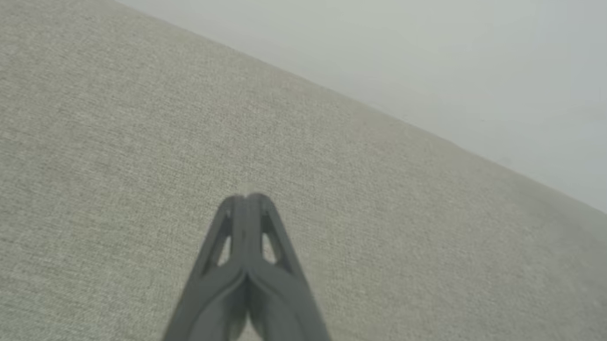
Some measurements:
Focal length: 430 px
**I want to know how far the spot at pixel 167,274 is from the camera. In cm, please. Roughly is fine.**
20 centimeters

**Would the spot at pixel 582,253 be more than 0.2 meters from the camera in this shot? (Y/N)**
Y

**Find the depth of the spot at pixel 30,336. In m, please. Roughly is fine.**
0.15 meters

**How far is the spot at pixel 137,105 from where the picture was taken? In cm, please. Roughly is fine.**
28 centimeters

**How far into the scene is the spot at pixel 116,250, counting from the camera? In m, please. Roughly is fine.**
0.19 meters

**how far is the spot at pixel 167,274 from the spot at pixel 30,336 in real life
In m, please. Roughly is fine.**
0.06 meters

